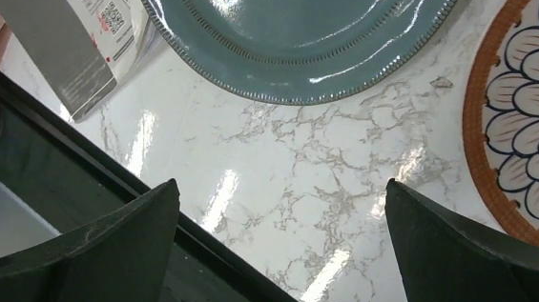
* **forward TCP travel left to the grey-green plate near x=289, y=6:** 152 mm
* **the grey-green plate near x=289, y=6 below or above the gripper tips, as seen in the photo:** above
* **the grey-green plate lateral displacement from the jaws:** right by 5 mm
